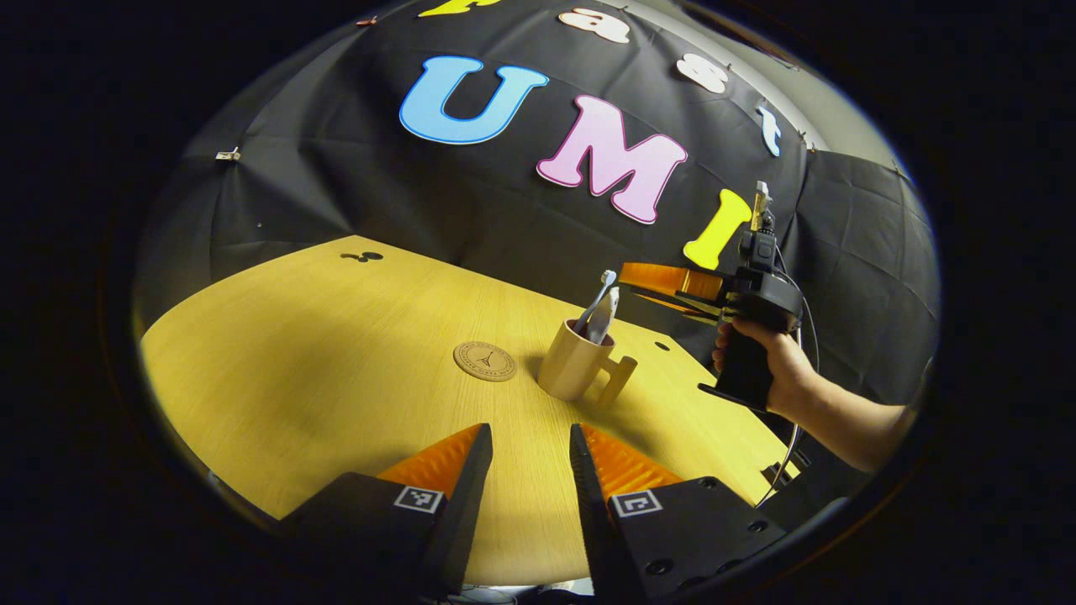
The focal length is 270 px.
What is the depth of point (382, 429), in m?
0.185
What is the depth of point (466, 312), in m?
0.487
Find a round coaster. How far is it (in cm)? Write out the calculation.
Pixel: (485, 361)
Opposite edges: (452, 353), (516, 369)
Size in the image = sqrt((516 - 452)**2 + (369 - 353)**2) = 66 px
Actual size ~ 9.1 cm
Distance from the camera = focal length * actual size / size in the image = 270 * 9.1 / 66 = 37.2 cm
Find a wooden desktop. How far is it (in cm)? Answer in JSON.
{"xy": [336, 353], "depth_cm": 24.0}
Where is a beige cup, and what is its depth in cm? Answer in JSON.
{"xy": [572, 367], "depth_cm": 33.2}
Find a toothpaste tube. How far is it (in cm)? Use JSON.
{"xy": [603, 318], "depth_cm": 32.8}
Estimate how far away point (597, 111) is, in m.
0.478
